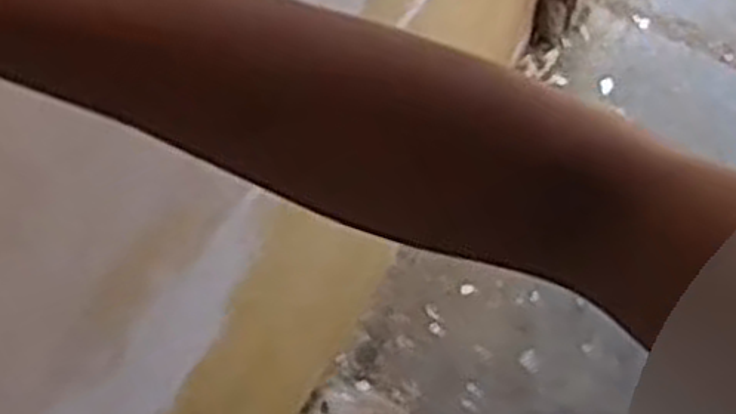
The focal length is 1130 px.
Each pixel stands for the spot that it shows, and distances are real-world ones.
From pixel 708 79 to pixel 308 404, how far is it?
0.835 meters

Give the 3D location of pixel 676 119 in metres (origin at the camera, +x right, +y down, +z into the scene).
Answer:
(0.493, -0.142, 1.787)

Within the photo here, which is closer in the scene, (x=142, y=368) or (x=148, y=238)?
(x=148, y=238)

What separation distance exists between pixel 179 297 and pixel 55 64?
68.0 cm

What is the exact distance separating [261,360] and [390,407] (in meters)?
0.445

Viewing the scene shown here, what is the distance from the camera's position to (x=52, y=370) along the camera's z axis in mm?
878

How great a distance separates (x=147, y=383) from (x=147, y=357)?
4.0 centimetres

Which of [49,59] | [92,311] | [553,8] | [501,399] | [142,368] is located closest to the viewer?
[49,59]

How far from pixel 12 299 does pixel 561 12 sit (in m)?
1.248

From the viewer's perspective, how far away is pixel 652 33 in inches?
73.26

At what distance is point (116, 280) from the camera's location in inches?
35.68

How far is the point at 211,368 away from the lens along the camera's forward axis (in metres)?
1.174

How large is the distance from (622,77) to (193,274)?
3.412 feet

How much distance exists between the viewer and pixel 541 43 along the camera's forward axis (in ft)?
6.013

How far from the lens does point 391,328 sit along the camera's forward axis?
1633 mm

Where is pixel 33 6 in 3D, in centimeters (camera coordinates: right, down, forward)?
(-10.4, -6.2, 36.7)

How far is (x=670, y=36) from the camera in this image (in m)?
1.863

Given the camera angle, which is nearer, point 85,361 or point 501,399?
point 85,361

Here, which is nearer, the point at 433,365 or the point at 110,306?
the point at 110,306

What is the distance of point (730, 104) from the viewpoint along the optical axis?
1813 mm

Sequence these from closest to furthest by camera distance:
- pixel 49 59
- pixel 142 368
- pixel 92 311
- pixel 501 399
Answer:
1. pixel 49 59
2. pixel 92 311
3. pixel 142 368
4. pixel 501 399

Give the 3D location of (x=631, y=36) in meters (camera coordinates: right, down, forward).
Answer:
(0.435, -0.282, 1.853)

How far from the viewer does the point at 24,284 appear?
30.21 inches
